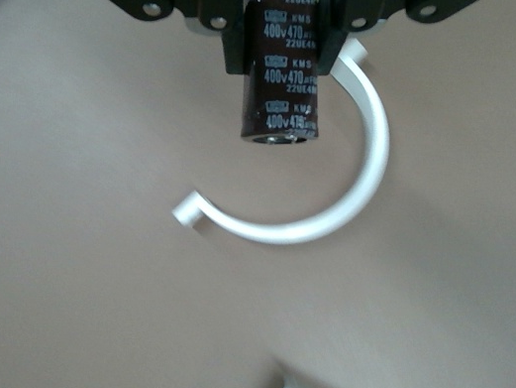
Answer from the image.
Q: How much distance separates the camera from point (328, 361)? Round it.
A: That's 29 centimetres.
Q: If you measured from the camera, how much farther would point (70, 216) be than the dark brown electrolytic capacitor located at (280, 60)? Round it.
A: Close to 18 centimetres.
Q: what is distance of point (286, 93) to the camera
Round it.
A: That's 13 centimetres.
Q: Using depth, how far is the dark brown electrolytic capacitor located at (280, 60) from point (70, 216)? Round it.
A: Approximately 26 centimetres.
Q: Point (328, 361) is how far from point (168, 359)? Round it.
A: About 12 centimetres.
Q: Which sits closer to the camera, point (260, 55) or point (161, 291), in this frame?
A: The nearer one is point (260, 55).
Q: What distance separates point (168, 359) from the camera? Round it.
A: 29 centimetres.
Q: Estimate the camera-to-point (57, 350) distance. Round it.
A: Approximately 30 centimetres.
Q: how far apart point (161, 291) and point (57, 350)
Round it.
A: Somewhere around 9 centimetres.
